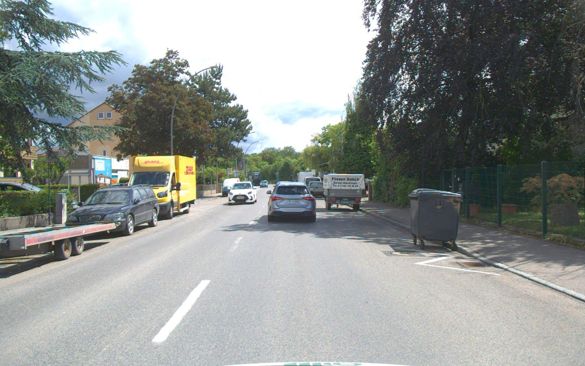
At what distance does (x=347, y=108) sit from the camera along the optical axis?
43.9 metres

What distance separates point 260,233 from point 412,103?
9814mm

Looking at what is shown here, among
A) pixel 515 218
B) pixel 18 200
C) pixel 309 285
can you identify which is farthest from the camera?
pixel 18 200

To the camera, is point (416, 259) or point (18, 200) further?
point (18, 200)

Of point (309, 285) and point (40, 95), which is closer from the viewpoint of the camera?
point (309, 285)

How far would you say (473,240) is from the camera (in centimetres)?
1199

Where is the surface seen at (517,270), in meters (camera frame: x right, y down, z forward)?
(3.82, 1.50, 8.53)

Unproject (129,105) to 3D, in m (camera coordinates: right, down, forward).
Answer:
(-13.15, -5.51, 38.49)

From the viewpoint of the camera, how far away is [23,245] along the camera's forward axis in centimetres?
846

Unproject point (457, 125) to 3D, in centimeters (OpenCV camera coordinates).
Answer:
(690, -223, 2121)

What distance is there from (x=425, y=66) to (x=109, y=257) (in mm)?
13830

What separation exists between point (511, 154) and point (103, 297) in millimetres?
18671

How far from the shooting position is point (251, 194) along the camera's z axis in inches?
1302

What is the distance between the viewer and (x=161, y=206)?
18.6 m

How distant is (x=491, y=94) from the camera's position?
58.2 feet

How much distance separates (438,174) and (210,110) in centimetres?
2849

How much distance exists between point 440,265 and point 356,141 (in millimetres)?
34053

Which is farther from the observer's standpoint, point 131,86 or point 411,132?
point 131,86

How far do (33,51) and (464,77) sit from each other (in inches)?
572

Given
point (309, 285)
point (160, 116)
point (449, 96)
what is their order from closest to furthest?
point (309, 285)
point (449, 96)
point (160, 116)

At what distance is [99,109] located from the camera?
69590 millimetres

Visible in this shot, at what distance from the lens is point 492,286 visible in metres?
7.29

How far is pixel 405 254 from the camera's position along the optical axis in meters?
10.4
